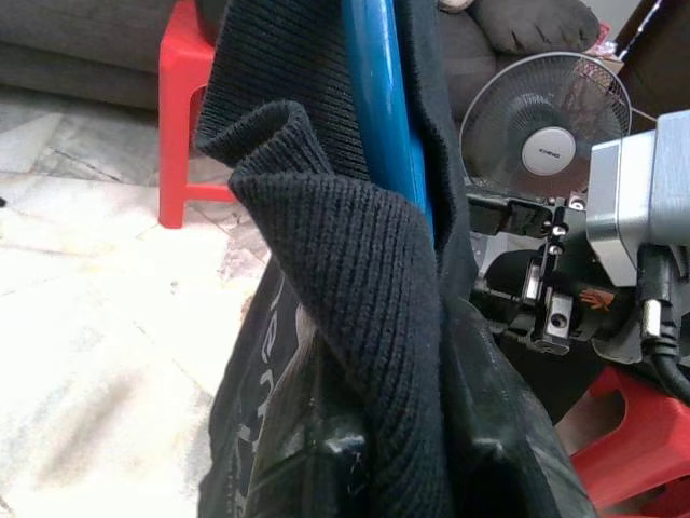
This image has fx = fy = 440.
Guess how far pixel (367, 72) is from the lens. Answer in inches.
2.8 in.
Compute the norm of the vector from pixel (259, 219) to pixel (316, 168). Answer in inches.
0.4 in.
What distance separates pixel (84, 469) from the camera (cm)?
70.8 cm.
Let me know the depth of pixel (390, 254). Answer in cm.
6.1 cm.
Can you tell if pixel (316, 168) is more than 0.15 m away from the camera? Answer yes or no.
No.
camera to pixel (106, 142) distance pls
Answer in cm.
118.6 cm.
